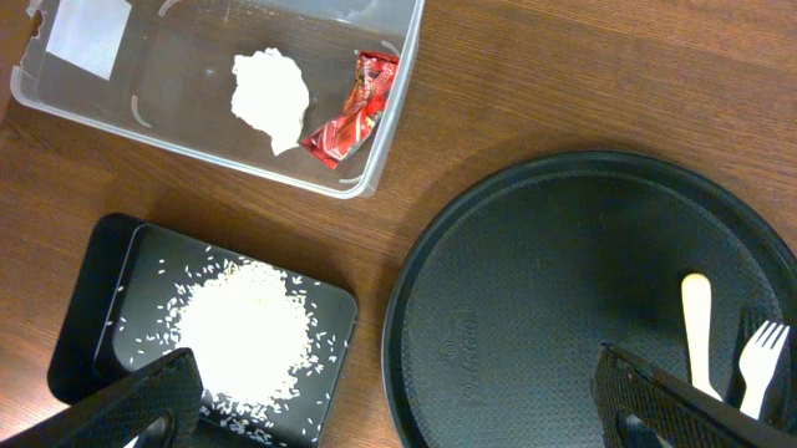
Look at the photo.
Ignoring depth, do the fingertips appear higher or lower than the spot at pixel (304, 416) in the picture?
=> The fingertips are higher in the picture.
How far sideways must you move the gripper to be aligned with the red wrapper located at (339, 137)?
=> About 57 mm left, I think.
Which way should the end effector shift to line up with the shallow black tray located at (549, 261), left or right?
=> Right for the shallow black tray located at (549, 261).
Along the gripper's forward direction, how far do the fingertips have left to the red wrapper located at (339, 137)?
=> I'd say 302 mm.
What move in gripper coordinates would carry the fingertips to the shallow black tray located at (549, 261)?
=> It's 138 mm right, 122 mm down and 249 mm forward.
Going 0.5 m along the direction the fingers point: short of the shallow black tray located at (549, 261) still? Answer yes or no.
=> No
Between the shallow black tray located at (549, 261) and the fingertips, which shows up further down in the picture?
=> In the picture, the fingertips appear further down.
